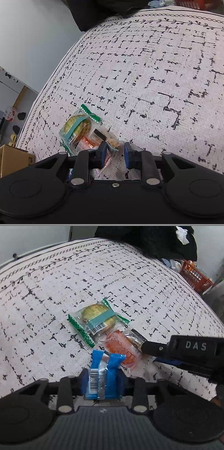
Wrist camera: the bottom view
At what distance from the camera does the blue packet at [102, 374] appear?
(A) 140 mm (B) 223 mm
(A)
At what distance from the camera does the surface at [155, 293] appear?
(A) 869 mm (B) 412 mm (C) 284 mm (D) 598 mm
(C)
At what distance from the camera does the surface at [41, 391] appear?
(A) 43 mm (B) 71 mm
(B)
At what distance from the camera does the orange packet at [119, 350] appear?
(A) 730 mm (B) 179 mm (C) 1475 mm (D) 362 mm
(B)
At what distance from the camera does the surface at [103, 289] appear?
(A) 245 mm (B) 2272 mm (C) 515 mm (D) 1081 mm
(A)
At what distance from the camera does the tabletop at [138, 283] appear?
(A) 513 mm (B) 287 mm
(B)
